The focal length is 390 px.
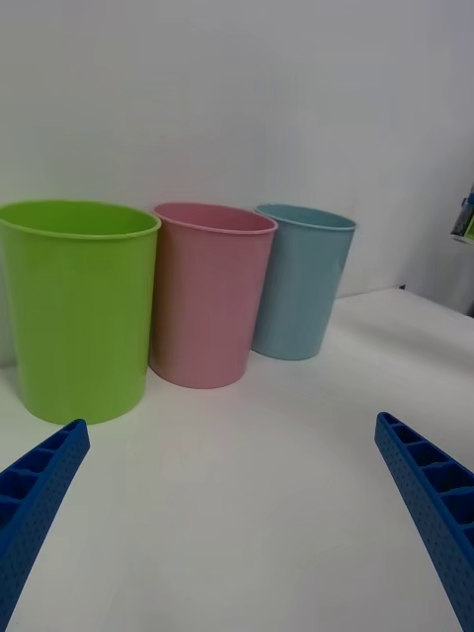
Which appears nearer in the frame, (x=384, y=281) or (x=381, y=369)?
(x=381, y=369)

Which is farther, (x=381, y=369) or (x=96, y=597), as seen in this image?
(x=381, y=369)

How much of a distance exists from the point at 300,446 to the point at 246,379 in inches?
5.90

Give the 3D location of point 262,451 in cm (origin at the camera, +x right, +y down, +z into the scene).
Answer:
(3.0, 15.2, 44.2)

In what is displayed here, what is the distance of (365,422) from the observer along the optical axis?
0.510 metres

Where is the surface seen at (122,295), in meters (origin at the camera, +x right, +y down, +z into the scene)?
(-0.118, -0.023, 0.405)

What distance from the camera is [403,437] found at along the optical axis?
0.458 ft

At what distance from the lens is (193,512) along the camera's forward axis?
0.361m

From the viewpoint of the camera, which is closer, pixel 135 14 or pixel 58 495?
pixel 58 495

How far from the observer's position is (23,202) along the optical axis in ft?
1.440

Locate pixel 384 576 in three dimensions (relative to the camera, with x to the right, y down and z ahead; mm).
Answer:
(126, 219, 326)

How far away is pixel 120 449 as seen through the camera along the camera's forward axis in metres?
0.419

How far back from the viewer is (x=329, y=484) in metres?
0.408

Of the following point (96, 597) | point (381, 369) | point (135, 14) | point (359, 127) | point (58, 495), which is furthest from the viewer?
point (359, 127)

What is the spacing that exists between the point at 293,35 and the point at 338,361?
51.1 cm

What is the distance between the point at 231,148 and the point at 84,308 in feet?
1.187

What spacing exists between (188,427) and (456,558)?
15.54 inches

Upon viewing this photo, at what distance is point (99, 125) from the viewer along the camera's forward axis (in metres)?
0.478

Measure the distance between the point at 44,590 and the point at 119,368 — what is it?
211 millimetres

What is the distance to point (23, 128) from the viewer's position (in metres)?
0.437

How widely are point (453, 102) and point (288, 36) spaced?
0.535m

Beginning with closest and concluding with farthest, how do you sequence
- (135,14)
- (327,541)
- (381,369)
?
(327,541) < (135,14) < (381,369)

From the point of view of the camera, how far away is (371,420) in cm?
51.4
